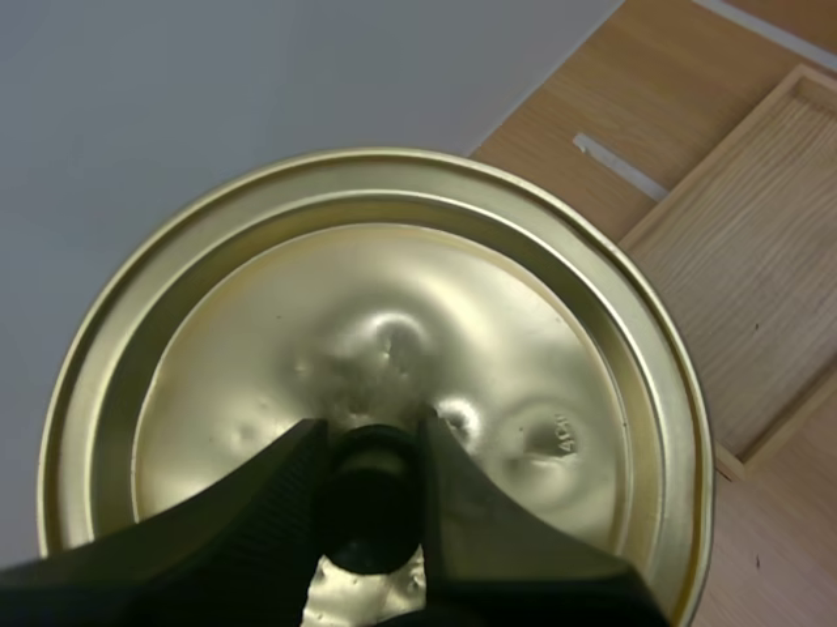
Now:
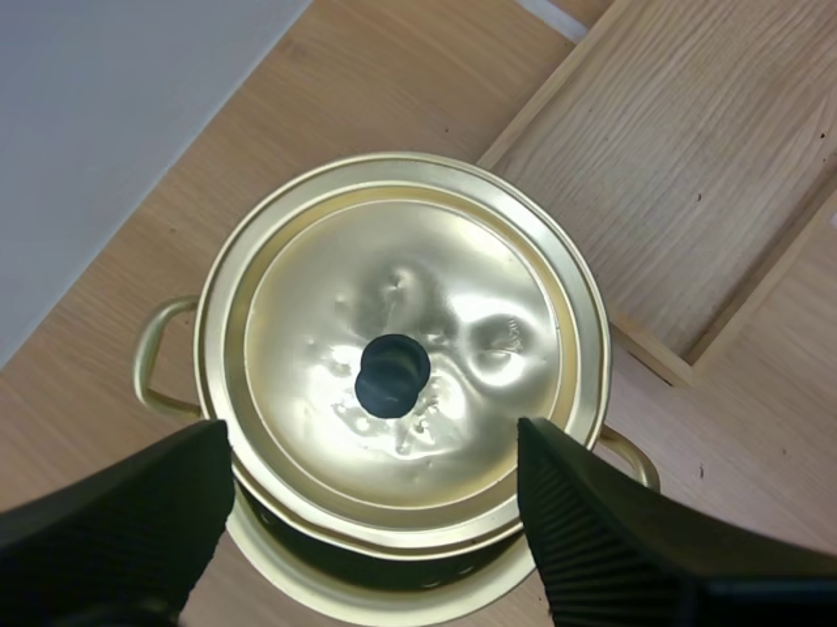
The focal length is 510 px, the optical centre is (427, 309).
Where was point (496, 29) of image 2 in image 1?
[595, 188]
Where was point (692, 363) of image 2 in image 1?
[745, 462]
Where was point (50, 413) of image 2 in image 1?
hidden
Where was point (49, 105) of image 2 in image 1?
hidden
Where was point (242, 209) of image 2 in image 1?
hidden
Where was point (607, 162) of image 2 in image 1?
[678, 293]
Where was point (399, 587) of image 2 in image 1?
hidden
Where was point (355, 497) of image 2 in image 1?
hidden
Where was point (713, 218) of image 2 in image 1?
[769, 344]
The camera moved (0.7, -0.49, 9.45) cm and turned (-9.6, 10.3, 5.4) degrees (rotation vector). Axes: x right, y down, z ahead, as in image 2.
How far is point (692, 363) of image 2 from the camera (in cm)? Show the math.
Match in image 1: (745, 462)
Lens distortion: small
Without the rotation = (745, 462) rotated by (9.6, -10.3, -5.4) degrees = (630, 341)
Parallax in x = 630 - 692 = -62 px
Pixels from centre = 630 - 427 = 203 px
Depth = (focal length · move right - pixels from centre · move ahead) / parallax = (510 · 0.7 - 203 · 9.45) / (-62) = (357 - 1918.35) / (-62) = -1561.35 / (-62) = 25.2 cm
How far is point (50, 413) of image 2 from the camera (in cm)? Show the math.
Match in image 1: hidden, so can't triangulate
Estimated depth ≈ 29.6 cm
